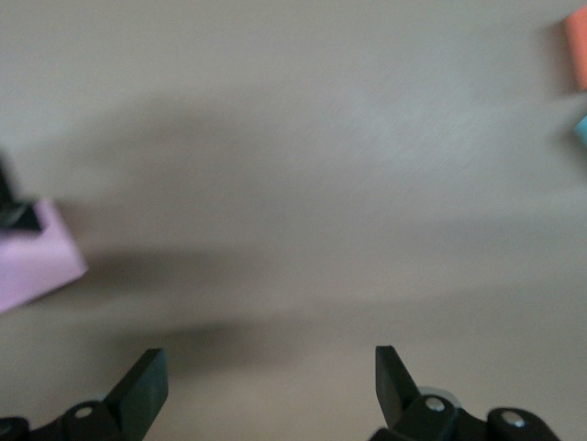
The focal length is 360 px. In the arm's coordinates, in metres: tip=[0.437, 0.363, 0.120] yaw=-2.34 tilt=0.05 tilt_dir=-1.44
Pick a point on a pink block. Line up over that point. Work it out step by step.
Pink block: at (32, 257)
Going straight down, the gripper lands at: (275, 284)
Error right in the image ≈ -0.189 m
Error up in the image ≈ 0.027 m
Image right, in the arm's axes = (cos(yaw), sin(yaw)) = (cos(-2.34), sin(-2.34)) = (-0.696, -0.718)
Image up, in the arm's axes = (-sin(yaw), cos(yaw)) = (0.718, -0.696)
Move = error right * image right + error up * image up = -0.189 * (-0.696, -0.718) + 0.027 * (0.718, -0.696) = (0.151, 0.117) m
Target = tip + move = (0.437, 0.363) + (0.151, 0.117) = (0.588, 0.480) m
Length of the move = sqrt(0.151^2 + 0.117^2) = 0.191 m
Lined up to begin with (within 0.02 m)? 0.191 >= 0.02, so no
